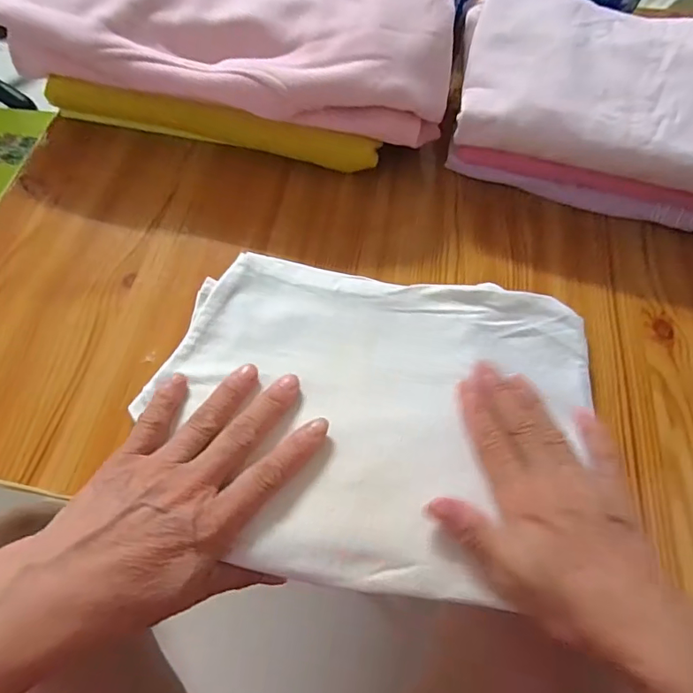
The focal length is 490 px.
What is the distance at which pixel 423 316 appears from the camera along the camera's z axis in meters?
0.328

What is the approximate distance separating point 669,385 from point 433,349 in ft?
0.539

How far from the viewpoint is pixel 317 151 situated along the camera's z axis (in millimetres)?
390

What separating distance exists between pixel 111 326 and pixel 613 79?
0.401 m

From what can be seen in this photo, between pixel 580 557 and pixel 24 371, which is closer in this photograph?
pixel 580 557

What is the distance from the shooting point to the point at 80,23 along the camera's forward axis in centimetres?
34.1

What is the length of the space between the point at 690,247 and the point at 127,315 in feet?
1.396

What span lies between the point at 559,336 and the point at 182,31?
34.0 centimetres

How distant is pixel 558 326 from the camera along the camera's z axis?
329 mm

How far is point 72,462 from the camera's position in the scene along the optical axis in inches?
11.06

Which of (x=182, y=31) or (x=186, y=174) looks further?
(x=186, y=174)

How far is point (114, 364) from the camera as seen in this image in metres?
0.313

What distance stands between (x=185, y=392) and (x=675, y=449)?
1.006ft

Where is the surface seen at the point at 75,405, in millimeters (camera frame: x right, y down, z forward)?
(-165, 36, 299)

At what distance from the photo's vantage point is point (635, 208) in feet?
1.286

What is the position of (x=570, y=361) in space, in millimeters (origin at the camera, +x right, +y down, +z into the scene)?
(146, 10, 320)

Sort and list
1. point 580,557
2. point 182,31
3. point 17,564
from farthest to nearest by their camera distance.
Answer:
point 182,31
point 580,557
point 17,564

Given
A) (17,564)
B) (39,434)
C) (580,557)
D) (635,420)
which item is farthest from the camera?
(635,420)

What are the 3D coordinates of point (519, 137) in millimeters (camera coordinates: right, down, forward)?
(124, -149, 351)

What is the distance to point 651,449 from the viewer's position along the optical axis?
307 mm

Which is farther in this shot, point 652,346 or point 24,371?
point 652,346

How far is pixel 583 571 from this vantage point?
0.766 ft

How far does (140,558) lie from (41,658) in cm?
4.9
